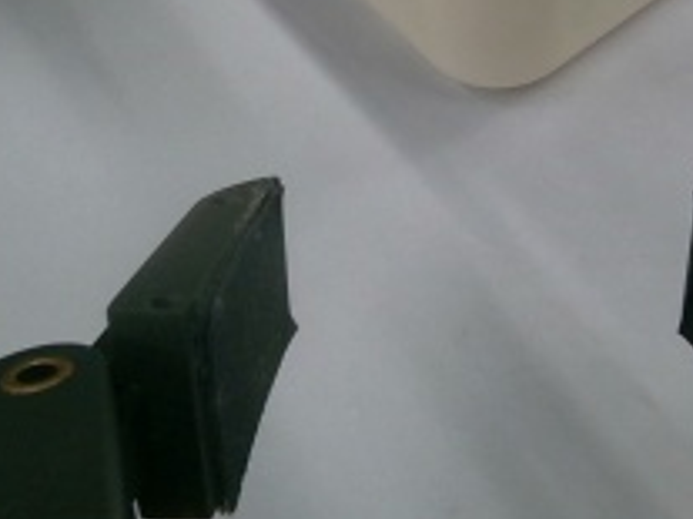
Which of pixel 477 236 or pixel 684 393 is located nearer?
pixel 684 393

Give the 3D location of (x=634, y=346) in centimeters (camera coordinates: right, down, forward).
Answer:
(6.1, 1.9, 15.0)

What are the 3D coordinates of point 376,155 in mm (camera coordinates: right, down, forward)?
(8, -27, 185)

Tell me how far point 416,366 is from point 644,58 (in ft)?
0.340

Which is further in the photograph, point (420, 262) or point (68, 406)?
point (420, 262)

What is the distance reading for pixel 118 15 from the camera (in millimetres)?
227

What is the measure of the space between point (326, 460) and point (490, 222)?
0.211 ft

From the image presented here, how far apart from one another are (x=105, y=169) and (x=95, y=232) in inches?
0.76

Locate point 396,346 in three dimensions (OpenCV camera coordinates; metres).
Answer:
(0.011, 0.019, 0.161)

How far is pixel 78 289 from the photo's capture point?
184 millimetres

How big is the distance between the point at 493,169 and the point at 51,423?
13.2 centimetres

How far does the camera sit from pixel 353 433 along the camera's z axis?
15.4cm

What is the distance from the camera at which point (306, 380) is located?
162 mm

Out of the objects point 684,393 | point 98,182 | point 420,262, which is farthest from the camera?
point 98,182

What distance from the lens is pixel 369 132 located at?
0.189m

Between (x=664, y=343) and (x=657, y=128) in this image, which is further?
(x=657, y=128)

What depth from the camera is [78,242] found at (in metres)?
0.190

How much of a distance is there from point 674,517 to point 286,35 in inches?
6.25

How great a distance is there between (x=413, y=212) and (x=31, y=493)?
126mm

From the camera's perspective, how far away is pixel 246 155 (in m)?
0.193

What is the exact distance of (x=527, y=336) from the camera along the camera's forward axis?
15.6 cm

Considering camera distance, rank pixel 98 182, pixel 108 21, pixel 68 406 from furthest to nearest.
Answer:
pixel 108 21 → pixel 98 182 → pixel 68 406

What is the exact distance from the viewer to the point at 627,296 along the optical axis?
0.508 feet
